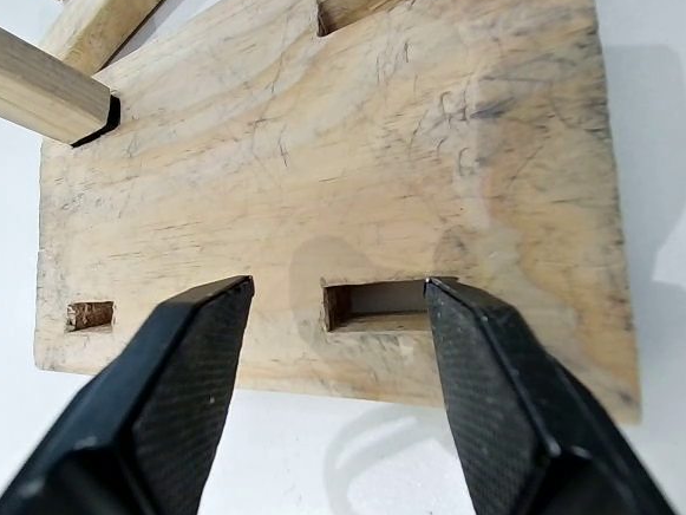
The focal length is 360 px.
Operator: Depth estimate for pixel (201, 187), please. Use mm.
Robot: The camera is 133mm from pixel (201, 187).
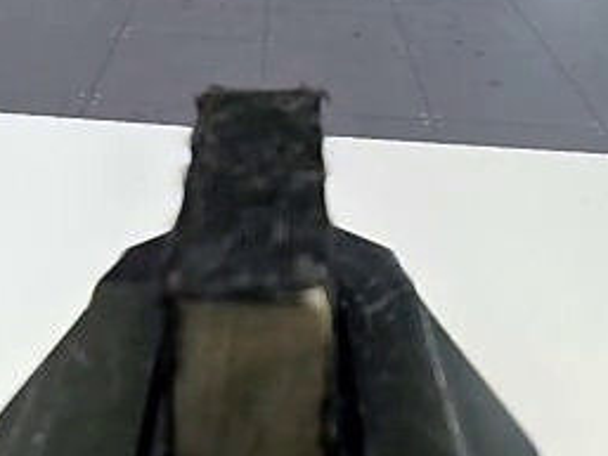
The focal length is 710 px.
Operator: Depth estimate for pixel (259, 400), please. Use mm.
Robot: The camera is 65mm from pixel (259, 400).
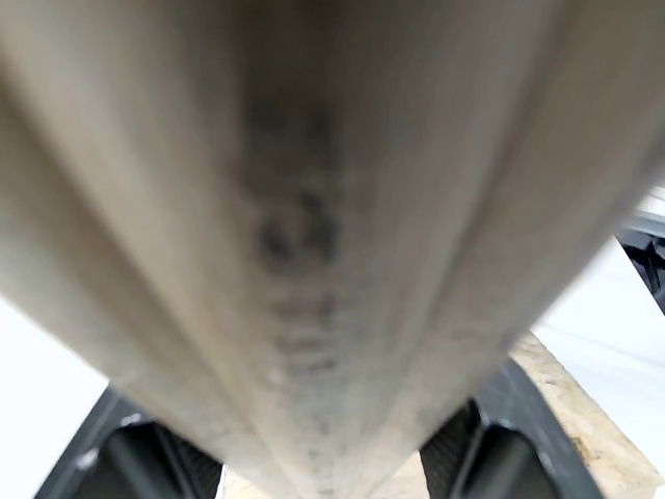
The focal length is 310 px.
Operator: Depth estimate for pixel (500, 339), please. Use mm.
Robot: The camera is 49mm from pixel (500, 339).
